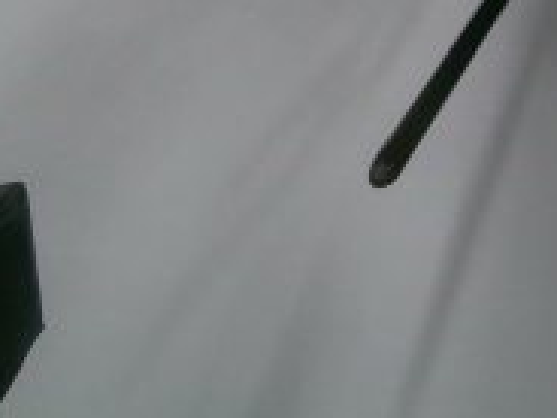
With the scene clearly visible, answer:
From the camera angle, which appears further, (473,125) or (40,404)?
(473,125)

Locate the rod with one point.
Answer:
(449, 74)

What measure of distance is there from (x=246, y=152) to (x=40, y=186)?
71mm

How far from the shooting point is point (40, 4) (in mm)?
262

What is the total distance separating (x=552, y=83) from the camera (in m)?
0.241

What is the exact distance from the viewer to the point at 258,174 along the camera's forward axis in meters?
0.223

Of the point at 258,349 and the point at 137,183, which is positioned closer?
the point at 258,349

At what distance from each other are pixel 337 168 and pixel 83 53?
0.110 metres

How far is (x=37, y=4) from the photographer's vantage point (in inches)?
10.32

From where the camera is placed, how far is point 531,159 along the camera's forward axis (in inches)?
8.87

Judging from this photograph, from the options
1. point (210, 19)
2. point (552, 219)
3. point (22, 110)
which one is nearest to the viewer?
point (552, 219)

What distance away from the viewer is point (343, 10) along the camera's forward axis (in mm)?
259

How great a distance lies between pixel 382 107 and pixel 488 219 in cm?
5.5

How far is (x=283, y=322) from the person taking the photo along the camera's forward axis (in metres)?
0.198

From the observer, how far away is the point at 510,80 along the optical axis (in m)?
0.242

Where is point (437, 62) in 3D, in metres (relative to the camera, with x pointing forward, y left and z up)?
(0.246, -0.060, 0.056)

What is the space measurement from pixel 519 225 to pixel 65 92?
16.7cm

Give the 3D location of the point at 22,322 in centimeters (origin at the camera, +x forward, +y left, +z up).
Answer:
(8.6, 3.3, -1.5)
